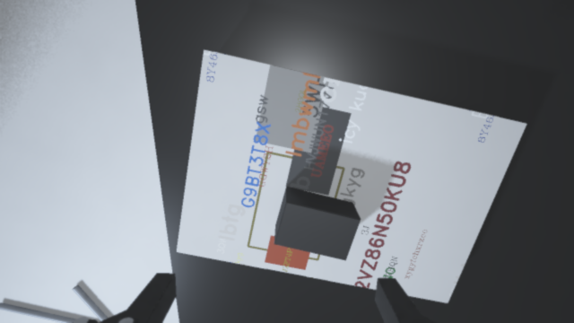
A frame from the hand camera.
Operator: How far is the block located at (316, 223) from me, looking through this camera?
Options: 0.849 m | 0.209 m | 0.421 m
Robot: 0.209 m
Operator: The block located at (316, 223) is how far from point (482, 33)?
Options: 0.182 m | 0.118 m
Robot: 0.182 m
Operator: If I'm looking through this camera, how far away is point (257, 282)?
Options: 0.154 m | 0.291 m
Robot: 0.291 m
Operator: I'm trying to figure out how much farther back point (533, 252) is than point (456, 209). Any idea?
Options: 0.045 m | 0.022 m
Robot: 0.045 m
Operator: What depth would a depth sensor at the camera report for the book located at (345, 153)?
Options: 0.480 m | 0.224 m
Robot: 0.224 m
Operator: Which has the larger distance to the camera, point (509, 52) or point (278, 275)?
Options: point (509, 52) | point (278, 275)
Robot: point (278, 275)
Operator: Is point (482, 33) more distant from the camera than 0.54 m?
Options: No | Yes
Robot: No
